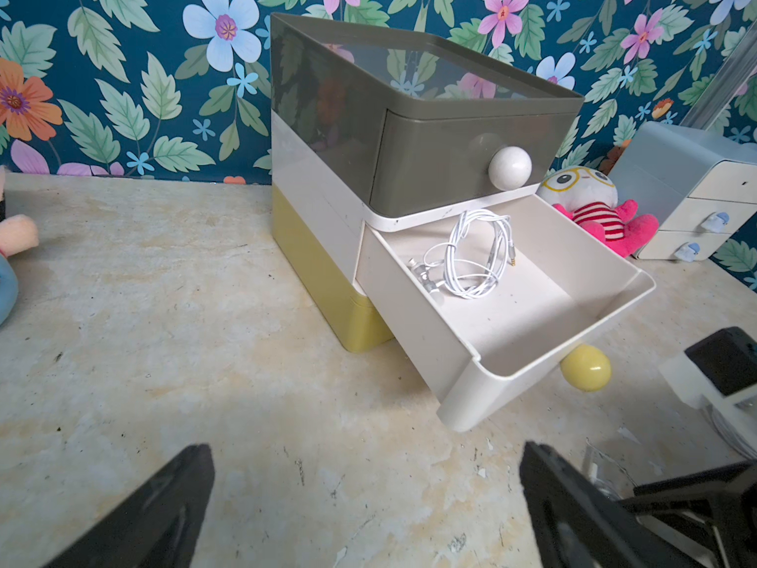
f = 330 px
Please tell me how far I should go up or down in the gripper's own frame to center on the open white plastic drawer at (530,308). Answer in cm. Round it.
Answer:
Down by 6 centimeters.
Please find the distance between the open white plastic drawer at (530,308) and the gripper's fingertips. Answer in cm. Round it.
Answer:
About 22 centimeters.
